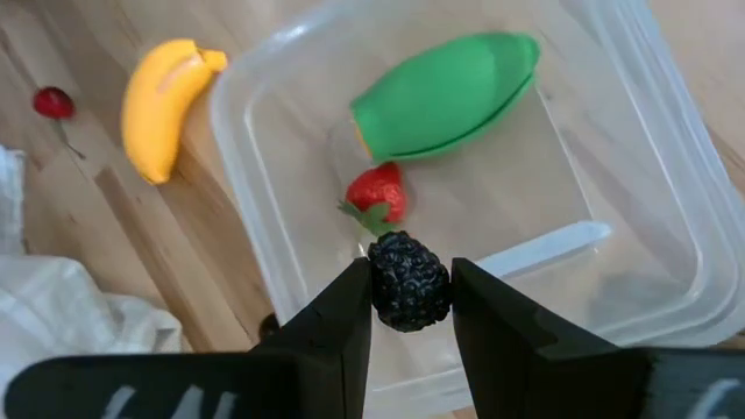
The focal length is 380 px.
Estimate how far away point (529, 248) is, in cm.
19.7
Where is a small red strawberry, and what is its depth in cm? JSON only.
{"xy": [378, 194], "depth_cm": 18.6}
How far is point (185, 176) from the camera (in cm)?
25.8
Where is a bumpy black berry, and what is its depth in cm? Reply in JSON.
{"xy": [409, 281], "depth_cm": 9.7}
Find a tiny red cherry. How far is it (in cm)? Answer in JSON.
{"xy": [51, 104], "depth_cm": 27.0}
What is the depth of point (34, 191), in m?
0.300
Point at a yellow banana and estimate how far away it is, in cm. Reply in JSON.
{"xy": [163, 99], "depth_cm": 23.3}
